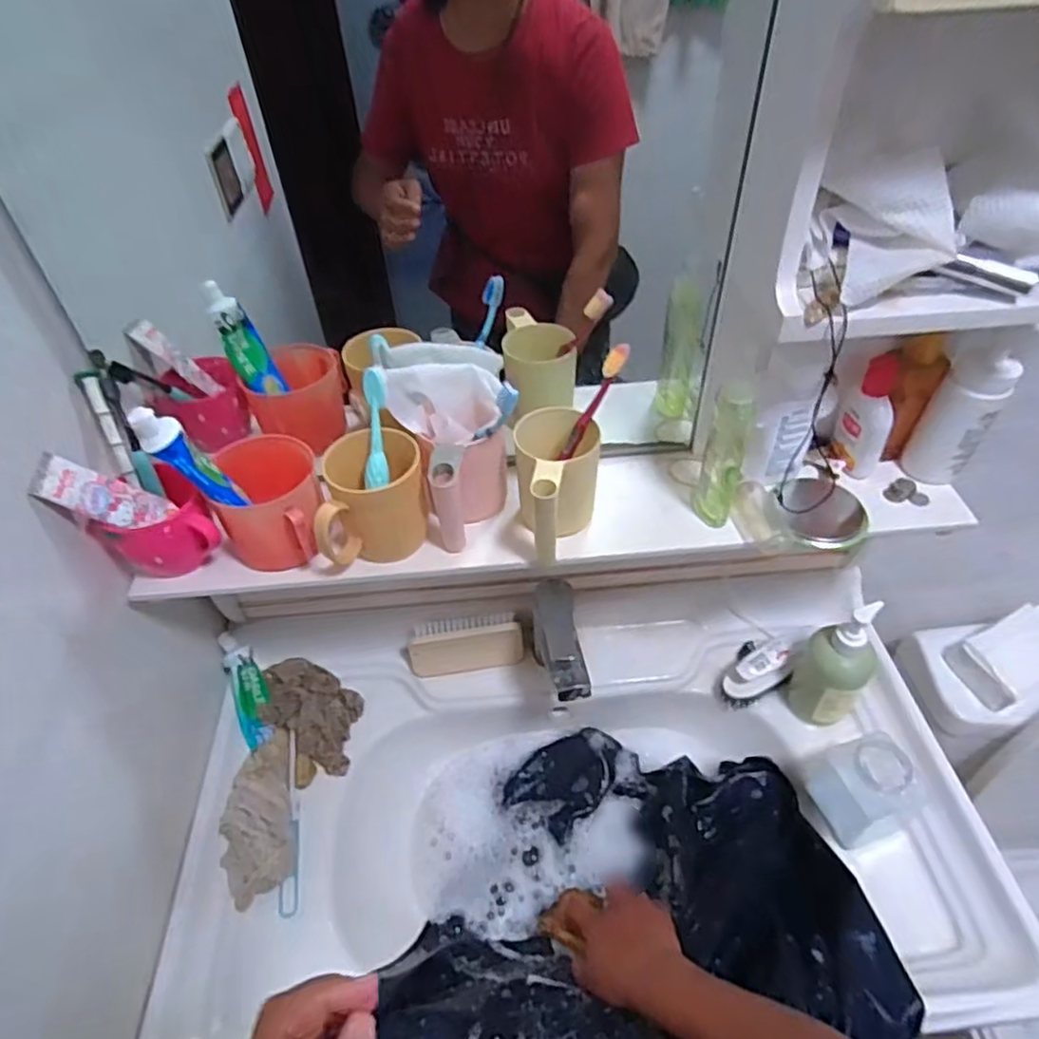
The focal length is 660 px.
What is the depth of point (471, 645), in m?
0.820
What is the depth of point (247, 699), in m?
0.781
